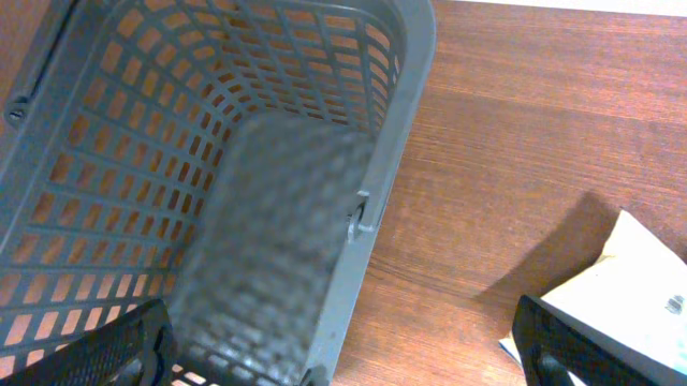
Report the depth value at the grey basket at (208,114). Use centimetres. Digits only.
Answer:
45.6
With respect to the gripper, is the grey basket at (208,114) located on the left or on the right?
Answer:
left
